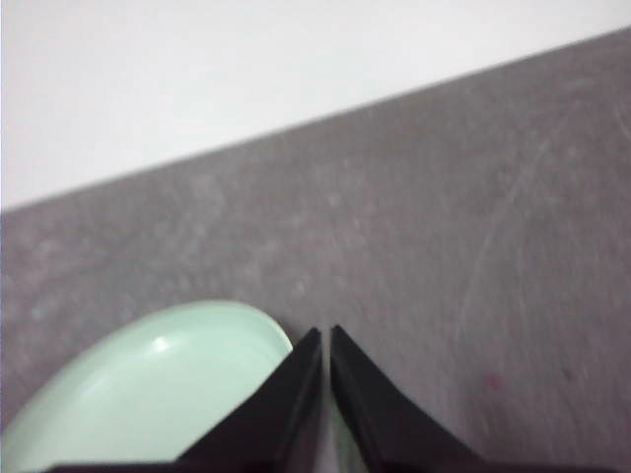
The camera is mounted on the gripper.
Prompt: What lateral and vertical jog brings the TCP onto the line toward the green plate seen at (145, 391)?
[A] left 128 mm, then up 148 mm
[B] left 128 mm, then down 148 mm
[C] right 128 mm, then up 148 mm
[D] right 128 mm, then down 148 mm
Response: [B] left 128 mm, then down 148 mm

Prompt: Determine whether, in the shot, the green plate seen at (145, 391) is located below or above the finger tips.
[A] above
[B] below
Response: [B] below

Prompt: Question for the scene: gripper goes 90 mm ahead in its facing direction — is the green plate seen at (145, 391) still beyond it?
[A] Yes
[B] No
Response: [A] Yes

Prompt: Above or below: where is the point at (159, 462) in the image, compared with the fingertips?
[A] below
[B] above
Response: [A] below

